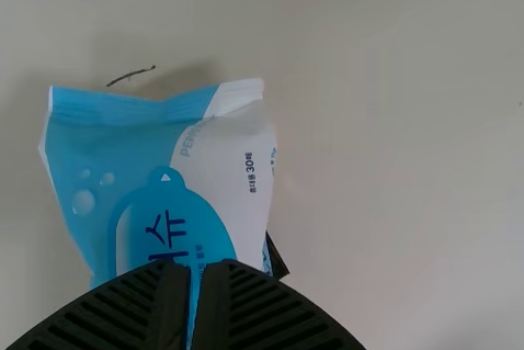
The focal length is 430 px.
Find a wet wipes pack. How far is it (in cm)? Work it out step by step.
Location: (158, 180)
Opposite edges: (65, 219), (268, 211)
Span in pixels = √((268 − 65)² + (219 − 211)²) = 203 px
Physical span ≈ 6.8 cm
Distance = focal length × physical span ÷ span in pixels = 430 × 6.8 ÷ 203 = 14.4 cm
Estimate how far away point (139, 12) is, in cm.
17.9
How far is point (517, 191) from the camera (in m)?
0.209
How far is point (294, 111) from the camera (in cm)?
19.2
